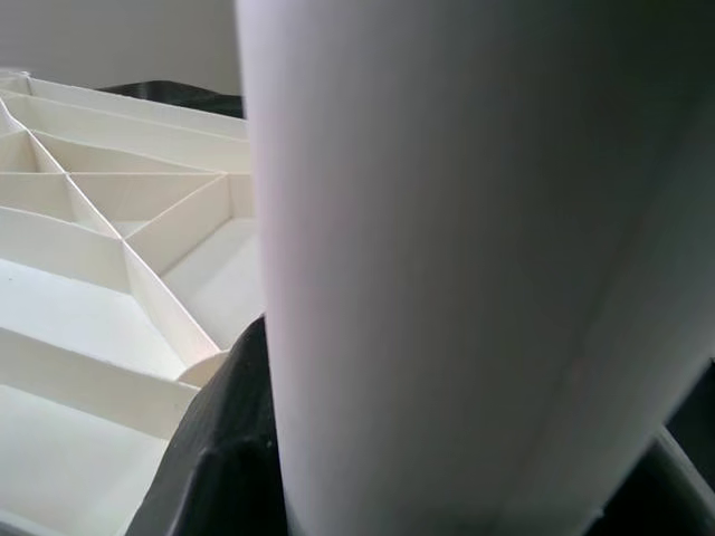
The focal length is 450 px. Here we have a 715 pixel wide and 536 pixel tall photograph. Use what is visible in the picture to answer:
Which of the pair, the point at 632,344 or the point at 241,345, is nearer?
the point at 632,344

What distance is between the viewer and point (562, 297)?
47 millimetres

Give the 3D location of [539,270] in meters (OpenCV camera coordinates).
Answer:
(0.018, 0.001, 0.045)

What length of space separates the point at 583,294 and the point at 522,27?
0.027 m

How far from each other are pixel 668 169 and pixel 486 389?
2.9 centimetres

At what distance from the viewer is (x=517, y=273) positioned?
45mm

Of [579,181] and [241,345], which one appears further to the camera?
[241,345]

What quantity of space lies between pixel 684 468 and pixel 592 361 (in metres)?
0.028

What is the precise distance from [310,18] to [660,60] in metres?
0.031

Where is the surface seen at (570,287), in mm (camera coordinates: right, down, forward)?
(22, 3, 46)

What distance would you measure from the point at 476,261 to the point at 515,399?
0.019 m

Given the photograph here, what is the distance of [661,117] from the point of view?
1.56 inches

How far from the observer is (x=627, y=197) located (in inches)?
1.67

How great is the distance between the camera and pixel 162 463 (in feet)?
0.200

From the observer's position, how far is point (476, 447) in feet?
0.184

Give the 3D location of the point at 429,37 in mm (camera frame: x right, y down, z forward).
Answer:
(6, -19, 39)

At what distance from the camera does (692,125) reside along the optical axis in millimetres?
40

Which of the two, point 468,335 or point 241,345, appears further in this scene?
point 241,345

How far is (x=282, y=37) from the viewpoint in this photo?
0.155 ft

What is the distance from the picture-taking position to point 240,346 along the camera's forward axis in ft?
0.242
